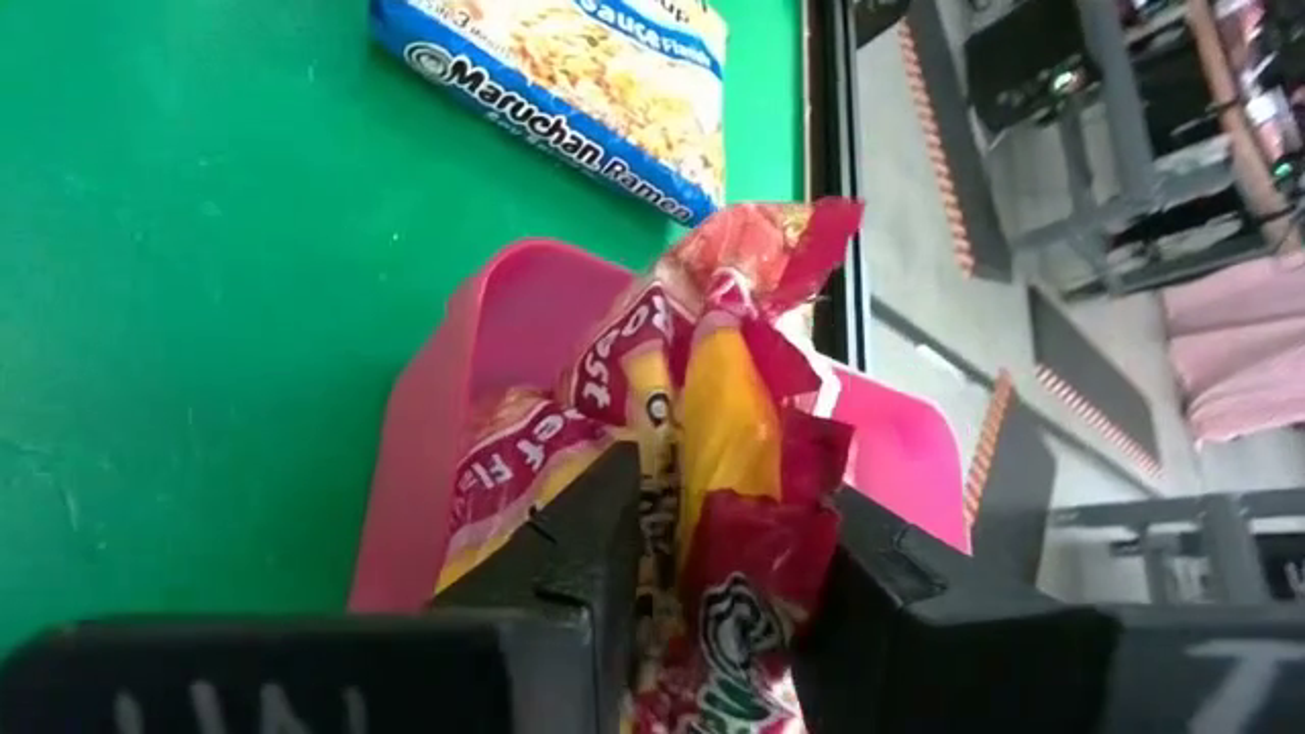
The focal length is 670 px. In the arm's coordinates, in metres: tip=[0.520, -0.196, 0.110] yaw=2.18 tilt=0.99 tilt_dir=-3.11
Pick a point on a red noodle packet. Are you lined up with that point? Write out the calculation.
Red noodle packet: at (704, 480)
Spot straight below the gripper: (446, 545)
Gap right in the picture: about -0.018 m (as if seen from straight overhead; perspective puts the point's pixel right of the landing spot)
Gap up in the picture: about -0.007 m (as if seen from straight overhead; perspective puts the point's pixel above the landing spot)
Picture right, in the arm's axes = (cos(yaw), sin(yaw)) = (cos(2.18), sin(2.18)) = (-0.572, 0.820)
Picture up, in the arm's axes = (-sin(yaw), cos(yaw)) = (-0.820, -0.572)
Move = gap right * picture right + gap up * picture up = -0.018 * (-0.572, 0.820) + (-0.007) * (-0.820, -0.572) = (0.016, -0.011) m
Target = tip + move = (0.520, -0.196) + (0.016, -0.011) = (0.536, -0.207) m
Length of the move = sqrt(0.016^2 + (-0.011)^2) = 0.019 m
Lined up (within 0.02 m)? 0.019 < 0.02, so yes
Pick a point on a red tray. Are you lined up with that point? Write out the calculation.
Red tray: at (439, 437)
Spot straight below the gripper: (446, 545)
Gap right in the picture: about -0.029 m
Gap up in the picture: about 0.011 m
Picture right, in the arm's axes = (cos(yaw), sin(yaw)) = (cos(2.18), sin(2.18)) = (-0.572, 0.820)
Picture up, in the arm's axes = (-sin(yaw), cos(yaw)) = (-0.820, -0.572)
Move = gap right * picture right + gap up * picture up = -0.029 * (-0.572, 0.820) + 0.011 * (-0.820, -0.572) = (0.008, -0.030) m
Target = tip + move = (0.520, -0.196) + (0.008, -0.030) = (0.528, -0.226) m
Length of the move = sqrt(0.008^2 + (-0.030)^2) = 0.031 m
Lined up (within 0.02 m)? 0.031 >= 0.02, so no
